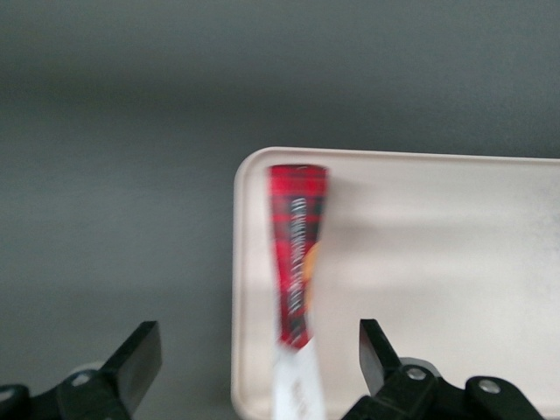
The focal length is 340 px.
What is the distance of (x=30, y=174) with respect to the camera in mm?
309

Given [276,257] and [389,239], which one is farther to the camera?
[389,239]

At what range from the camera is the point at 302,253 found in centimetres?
25.5

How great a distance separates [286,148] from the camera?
31.8 centimetres

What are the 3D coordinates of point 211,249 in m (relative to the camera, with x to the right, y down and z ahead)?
(-0.068, 0.034, 0.325)

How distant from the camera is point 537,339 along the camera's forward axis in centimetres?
35.3

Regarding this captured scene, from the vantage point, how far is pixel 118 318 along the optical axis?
323 millimetres

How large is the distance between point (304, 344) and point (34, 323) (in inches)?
10.28

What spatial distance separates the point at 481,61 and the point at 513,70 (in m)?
0.034

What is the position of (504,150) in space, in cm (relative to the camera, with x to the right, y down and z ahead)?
(22.4, -6.4, 34.0)

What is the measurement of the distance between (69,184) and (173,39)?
0.539ft

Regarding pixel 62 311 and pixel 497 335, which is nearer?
pixel 62 311

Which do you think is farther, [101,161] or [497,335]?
[497,335]

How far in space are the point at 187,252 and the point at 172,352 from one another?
0.327 ft

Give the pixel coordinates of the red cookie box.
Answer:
[297,262]

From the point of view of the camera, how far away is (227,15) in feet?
1.027

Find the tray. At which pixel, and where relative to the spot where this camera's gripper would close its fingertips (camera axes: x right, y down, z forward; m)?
(438,262), offset (0.169, -0.005, 0.176)

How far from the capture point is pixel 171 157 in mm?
317

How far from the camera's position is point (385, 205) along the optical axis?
33.2 centimetres
